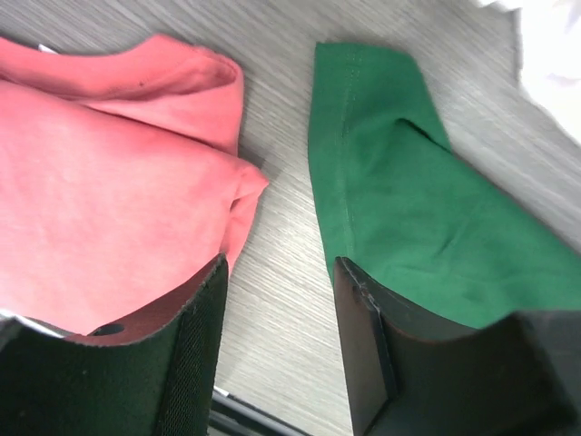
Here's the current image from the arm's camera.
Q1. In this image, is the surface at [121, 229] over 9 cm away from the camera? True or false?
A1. True

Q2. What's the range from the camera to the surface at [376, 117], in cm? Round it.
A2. 19 cm

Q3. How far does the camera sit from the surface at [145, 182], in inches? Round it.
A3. 8 in

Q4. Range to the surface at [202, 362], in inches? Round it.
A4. 4 in

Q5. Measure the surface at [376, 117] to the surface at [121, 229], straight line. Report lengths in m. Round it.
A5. 0.16 m

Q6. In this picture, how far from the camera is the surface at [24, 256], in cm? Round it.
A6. 23 cm

